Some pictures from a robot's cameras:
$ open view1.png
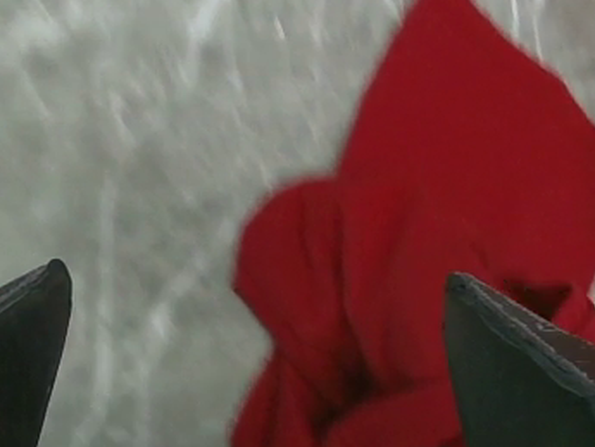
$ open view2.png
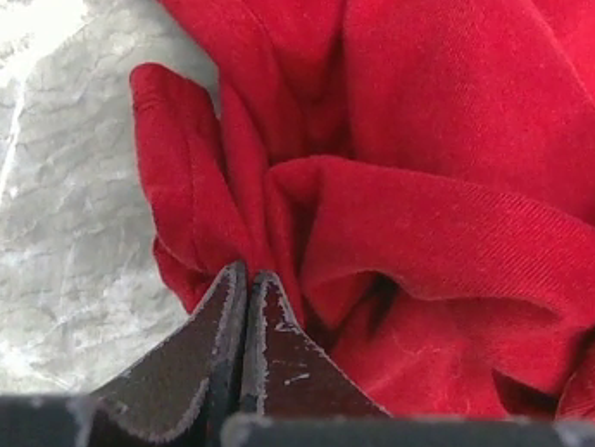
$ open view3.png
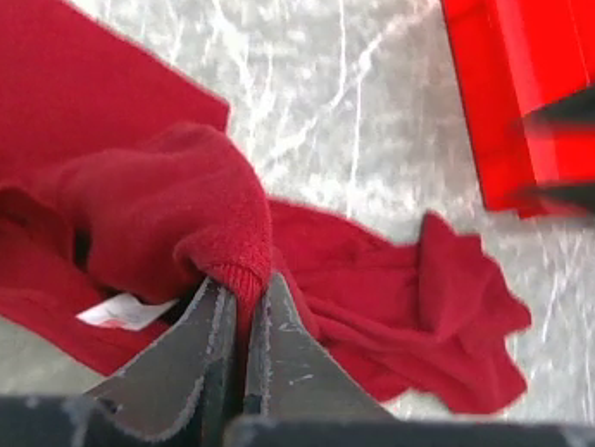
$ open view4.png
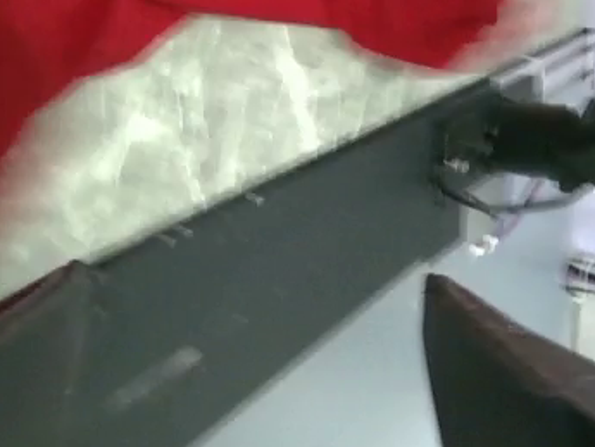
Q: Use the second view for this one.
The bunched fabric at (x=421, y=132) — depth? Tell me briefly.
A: Around 18.4 cm.
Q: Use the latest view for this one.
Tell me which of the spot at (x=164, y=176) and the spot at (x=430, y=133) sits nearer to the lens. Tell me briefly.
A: The spot at (x=164, y=176), by the look of it.
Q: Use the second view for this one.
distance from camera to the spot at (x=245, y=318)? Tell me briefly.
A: Its depth is about 11.5 cm.
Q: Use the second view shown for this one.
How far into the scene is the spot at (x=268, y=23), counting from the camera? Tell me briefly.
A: That's 19.6 cm.
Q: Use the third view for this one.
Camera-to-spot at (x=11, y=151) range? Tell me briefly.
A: About 42.0 cm.
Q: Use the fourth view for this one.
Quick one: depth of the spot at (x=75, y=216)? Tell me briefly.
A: It's about 28.2 cm away.
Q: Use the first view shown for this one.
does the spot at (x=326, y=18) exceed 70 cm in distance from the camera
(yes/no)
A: no
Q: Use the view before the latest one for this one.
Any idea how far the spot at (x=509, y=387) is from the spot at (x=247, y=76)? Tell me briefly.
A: I get 37.1 cm.
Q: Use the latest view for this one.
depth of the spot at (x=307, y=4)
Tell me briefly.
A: Its depth is about 36.7 cm.
